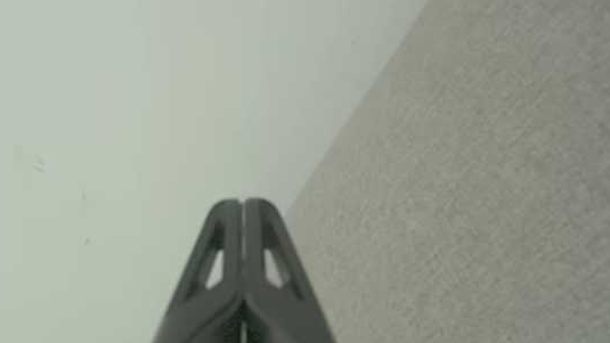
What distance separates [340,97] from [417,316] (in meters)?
0.438

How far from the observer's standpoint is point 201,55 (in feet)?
2.047

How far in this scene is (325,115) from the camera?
2.239 feet

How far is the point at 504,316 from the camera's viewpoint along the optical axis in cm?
21.6

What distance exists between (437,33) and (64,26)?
42.0cm

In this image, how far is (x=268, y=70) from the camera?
2.105ft

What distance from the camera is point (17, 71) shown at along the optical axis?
614mm

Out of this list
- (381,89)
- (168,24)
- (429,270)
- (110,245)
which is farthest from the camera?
(110,245)

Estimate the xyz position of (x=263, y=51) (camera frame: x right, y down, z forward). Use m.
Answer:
(-0.048, -0.136, 0.630)

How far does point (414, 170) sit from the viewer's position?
1.029 feet

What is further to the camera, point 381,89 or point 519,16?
point 381,89

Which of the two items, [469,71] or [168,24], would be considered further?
[168,24]

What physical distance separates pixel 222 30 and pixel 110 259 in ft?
1.259

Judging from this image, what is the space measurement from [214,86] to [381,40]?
7.65 inches

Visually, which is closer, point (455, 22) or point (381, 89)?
point (455, 22)

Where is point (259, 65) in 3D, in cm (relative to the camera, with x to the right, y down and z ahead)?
(-5.4, -12.2, 63.9)

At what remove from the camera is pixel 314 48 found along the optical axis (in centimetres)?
63.3

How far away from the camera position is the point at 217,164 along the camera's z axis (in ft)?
2.318

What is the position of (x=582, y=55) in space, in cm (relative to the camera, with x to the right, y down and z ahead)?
(10.8, -4.6, 23.2)

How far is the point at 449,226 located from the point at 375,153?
0.366 feet

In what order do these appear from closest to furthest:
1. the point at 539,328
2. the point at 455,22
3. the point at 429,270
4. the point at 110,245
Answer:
the point at 539,328, the point at 429,270, the point at 455,22, the point at 110,245

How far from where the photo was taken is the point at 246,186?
720 millimetres

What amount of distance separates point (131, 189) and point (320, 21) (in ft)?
1.068
